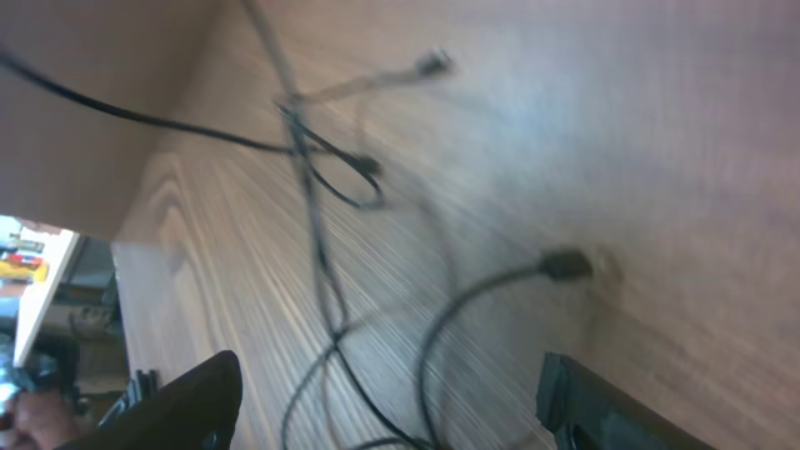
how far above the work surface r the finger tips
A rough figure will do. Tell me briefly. To bring its tips level with the work surface, the hand must descend 11 cm.
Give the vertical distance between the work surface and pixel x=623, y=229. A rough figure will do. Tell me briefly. Pixel x=623, y=229 is 0 cm above the work surface.
